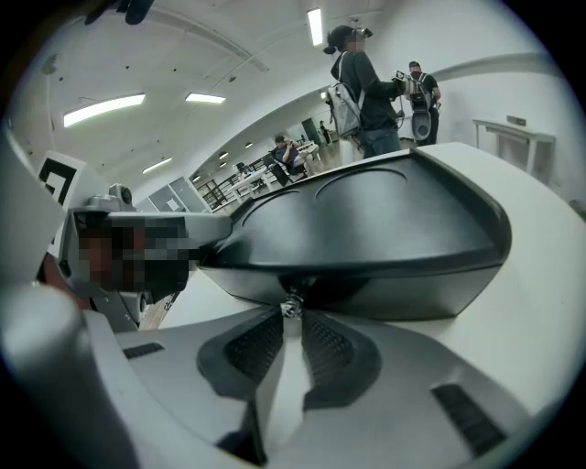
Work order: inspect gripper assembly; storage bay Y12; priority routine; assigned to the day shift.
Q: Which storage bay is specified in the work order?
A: The work order specifies storage bay Y12.
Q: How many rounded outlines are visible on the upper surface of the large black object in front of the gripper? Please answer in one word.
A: Two
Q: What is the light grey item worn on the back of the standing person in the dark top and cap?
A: It is a backpack.
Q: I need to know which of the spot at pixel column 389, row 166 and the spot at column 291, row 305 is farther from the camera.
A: My answer is the spot at pixel column 389, row 166.
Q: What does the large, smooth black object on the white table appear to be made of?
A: It appears to be made of plastic.
